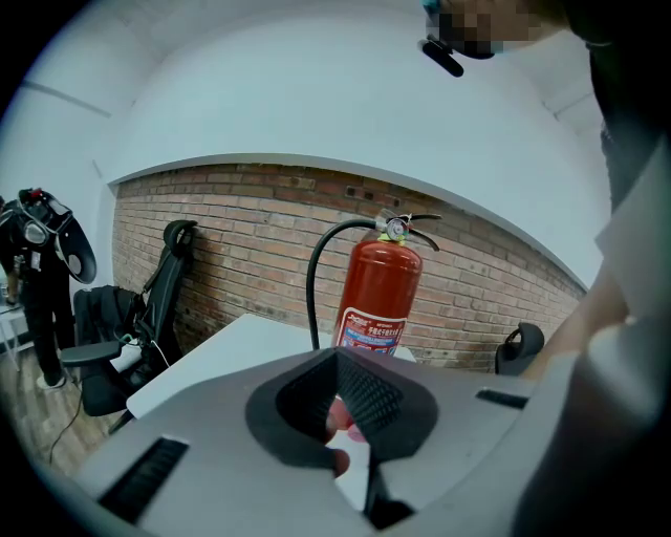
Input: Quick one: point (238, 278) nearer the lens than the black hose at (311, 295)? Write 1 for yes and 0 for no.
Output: 0
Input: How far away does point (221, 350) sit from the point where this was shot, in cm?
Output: Point (221, 350) sits 41.9 centimetres from the camera.
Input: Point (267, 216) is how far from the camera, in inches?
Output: Seen from the camera, point (267, 216) lies at a depth of 25.7 inches.
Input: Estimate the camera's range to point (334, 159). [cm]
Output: The range from the camera to point (334, 159) is 47.5 centimetres.
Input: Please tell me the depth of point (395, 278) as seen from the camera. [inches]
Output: The distance from the camera to point (395, 278) is 8.8 inches.
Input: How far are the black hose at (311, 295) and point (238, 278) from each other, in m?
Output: Going straight from the black hose at (311, 295) to point (238, 278) covers 0.604 metres.
